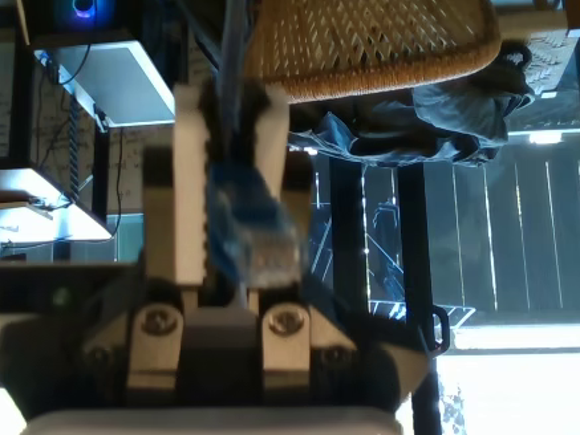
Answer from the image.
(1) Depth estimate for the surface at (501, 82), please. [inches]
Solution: From where the picture was taken, the surface at (501, 82) is about 74.5 inches away.
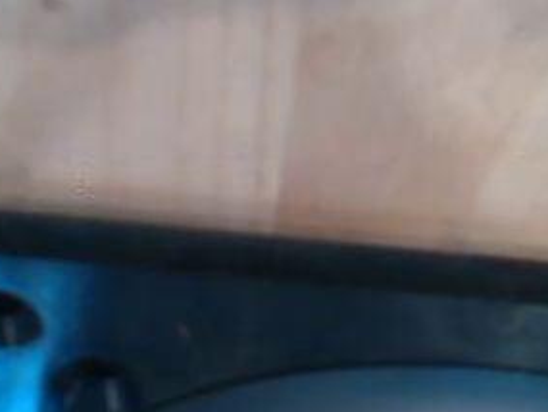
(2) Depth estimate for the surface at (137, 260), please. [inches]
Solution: From where the picture was taken, the surface at (137, 260) is about 5.2 inches away.
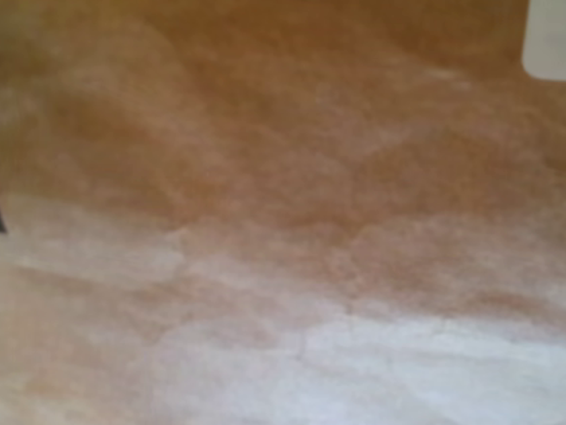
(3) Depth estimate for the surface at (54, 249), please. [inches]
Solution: From where the picture was taken, the surface at (54, 249) is about 6.7 inches away.
